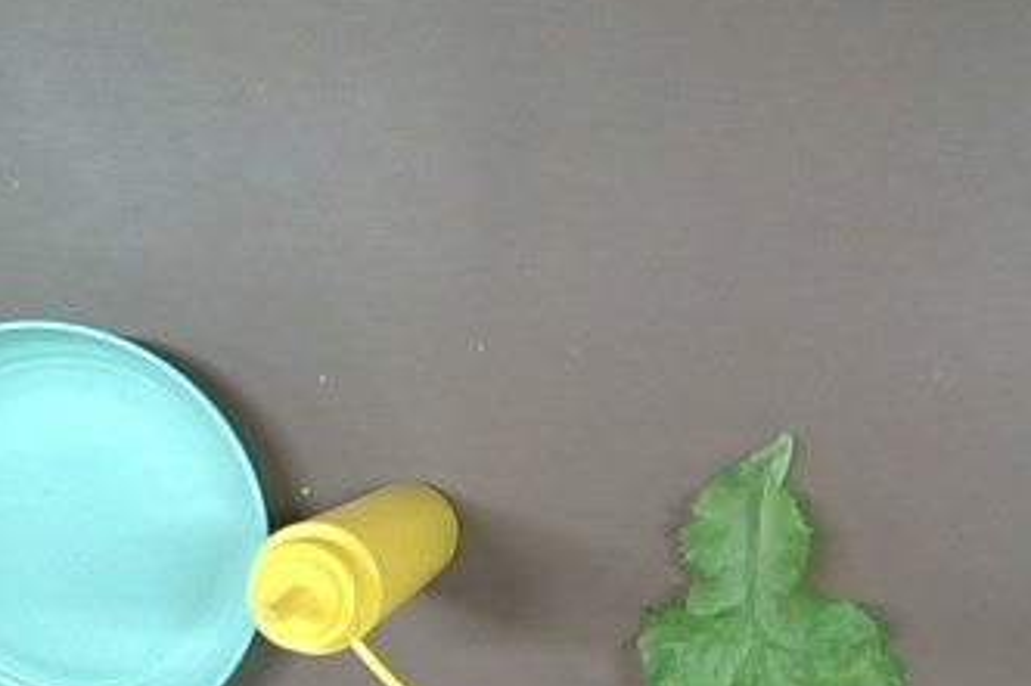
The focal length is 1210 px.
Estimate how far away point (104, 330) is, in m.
0.550
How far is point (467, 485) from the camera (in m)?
0.557
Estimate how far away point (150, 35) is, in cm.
53.3
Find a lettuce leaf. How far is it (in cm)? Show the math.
Location: (768, 640)
Edges: (645, 685), (830, 597)
Apparent span = √((830 - 645)² + (685 - 597)²) = 205 px
Actual span ≈ 9.4 cm
Distance = focal length · actual span / apparent span = 1210 · 9.4 / 205 = 55.5 cm
